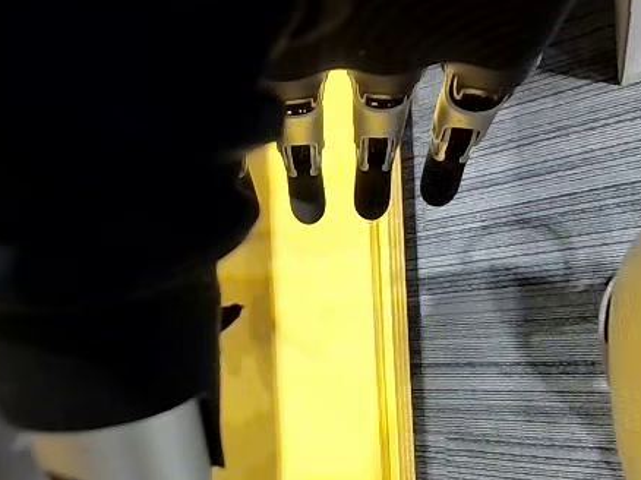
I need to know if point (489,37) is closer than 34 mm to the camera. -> No
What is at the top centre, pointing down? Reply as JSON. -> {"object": "robot fingers with black tips"}
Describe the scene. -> A dark robot hand with metallic, black-tipped fingers reaches in from the top and left. Below it is a bright yellow, straight-edged object, lying against a grey surface with fine dark stripes. A rounded, yellowish object is partly visible at the right edge.
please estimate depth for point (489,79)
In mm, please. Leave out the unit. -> 97
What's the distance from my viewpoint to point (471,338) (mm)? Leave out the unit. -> 556
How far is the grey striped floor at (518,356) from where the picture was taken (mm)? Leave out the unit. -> 525
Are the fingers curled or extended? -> The visible fingers look extended.
